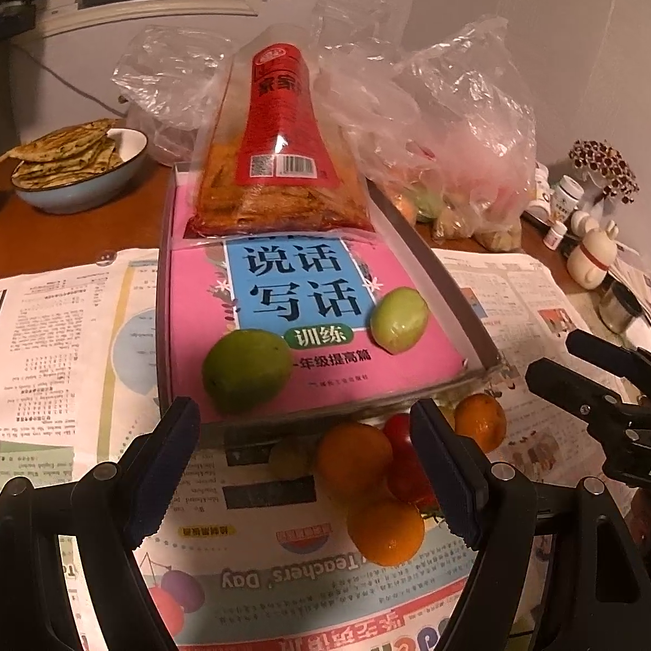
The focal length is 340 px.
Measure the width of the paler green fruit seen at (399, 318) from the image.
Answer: 3.8 cm
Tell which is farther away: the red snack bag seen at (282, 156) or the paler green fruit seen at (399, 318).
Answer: the red snack bag
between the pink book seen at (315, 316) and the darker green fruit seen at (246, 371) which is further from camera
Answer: the pink book
